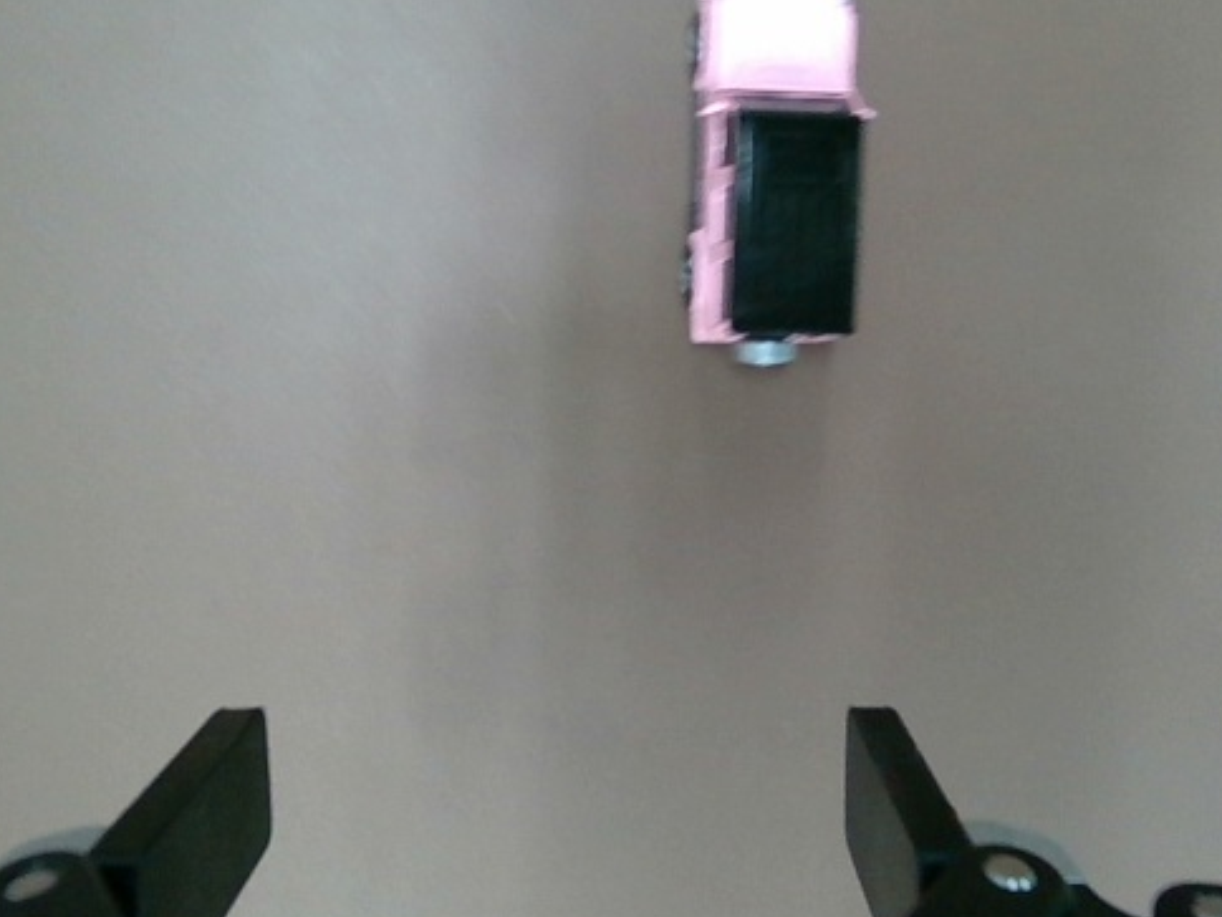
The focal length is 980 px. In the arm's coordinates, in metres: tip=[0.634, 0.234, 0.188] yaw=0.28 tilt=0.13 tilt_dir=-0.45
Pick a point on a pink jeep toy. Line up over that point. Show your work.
Pink jeep toy: pixel (776, 188)
Where the gripper would land: (542, 436)
Error right in the image ≈ 0.075 m
Error up in the image ≈ 0.087 m
Image right, in the arm's axes = (cos(yaw), sin(yaw)) = (cos(0.28), sin(0.28)) = (0.961, 0.276)
Image up, in the arm's axes = (-sin(yaw), cos(yaw)) = (-0.276, 0.961)
Move = error right * image right + error up * image up = 0.075 * (0.961, 0.276) + 0.087 * (-0.276, 0.961) = (0.048, 0.104) m
New position = tip + move = (0.634, 0.234) + (0.048, 0.104) = (0.682, 0.338) m
Distance to move = sqrt(0.048^2 + 0.104^2) = 0.115 m
Lined up to begin with (within 0.02 m)? 0.115 >= 0.02, so no
